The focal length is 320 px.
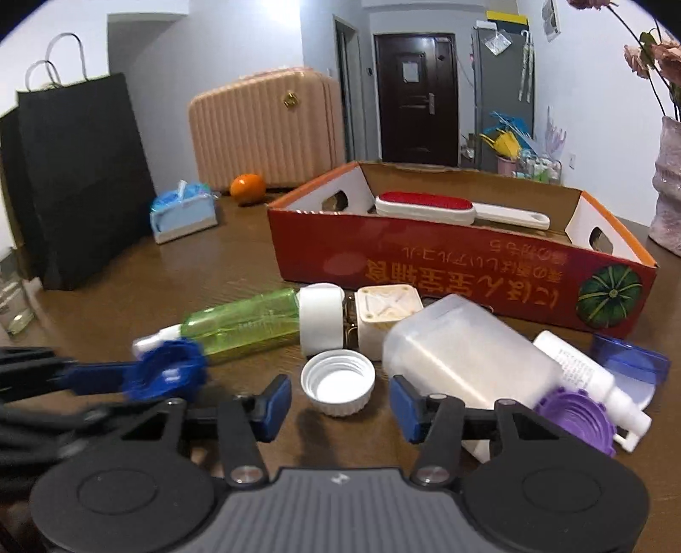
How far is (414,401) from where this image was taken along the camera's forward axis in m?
0.101

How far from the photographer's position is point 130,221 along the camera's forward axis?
445 mm

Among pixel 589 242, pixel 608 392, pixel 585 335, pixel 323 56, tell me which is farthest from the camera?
pixel 323 56

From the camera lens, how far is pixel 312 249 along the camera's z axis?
0.853 ft

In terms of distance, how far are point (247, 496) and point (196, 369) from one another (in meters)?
0.121

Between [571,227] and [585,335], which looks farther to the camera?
[571,227]

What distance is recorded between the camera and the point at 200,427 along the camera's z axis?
8.3 cm

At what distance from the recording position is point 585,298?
18.3 cm

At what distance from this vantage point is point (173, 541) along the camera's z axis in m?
0.034

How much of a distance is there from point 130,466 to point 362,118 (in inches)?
172.82

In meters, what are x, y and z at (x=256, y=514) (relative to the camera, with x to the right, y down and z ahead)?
(-0.015, 0.035, 0.044)

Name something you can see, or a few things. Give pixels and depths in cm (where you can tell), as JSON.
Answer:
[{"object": "translucent white bottle", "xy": [464, 352], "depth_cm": 14.9}, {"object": "red cardboard box", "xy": [425, 264], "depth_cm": 22.6}, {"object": "white lamp socket", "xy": [321, 318], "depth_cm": 18.4}, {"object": "black paper bag", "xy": [80, 179]}, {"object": "purple cap", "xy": [573, 417], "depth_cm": 12.4}, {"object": "green spray bottle", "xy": [243, 324], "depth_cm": 20.8}]

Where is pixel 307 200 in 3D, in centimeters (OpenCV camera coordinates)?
(-3.4, -10.7, 30.3)

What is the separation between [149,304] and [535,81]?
3.135 meters

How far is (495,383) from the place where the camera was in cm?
13.3

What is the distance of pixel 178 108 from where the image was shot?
267.9 cm

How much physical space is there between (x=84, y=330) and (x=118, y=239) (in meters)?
0.238

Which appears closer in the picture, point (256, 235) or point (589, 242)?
point (589, 242)
